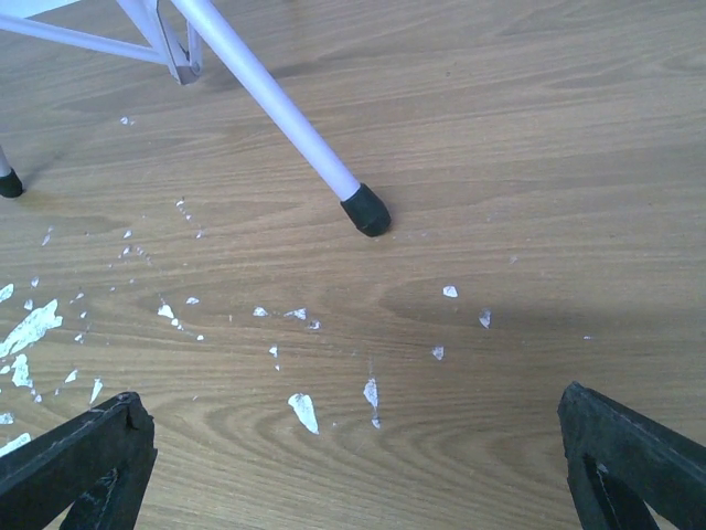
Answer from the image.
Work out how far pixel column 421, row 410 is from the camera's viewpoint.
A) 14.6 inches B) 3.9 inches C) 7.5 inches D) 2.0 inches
C
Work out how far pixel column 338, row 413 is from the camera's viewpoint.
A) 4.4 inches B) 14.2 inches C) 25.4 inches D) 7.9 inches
D
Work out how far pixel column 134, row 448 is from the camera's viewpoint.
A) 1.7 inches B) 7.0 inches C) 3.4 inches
C
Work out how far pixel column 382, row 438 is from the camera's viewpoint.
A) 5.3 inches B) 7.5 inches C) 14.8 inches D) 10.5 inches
B
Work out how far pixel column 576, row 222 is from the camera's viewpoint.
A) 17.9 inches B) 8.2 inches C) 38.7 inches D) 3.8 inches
B
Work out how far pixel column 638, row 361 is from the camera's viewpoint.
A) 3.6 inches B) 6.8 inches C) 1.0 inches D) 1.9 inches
B
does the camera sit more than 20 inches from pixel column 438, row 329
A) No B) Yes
A
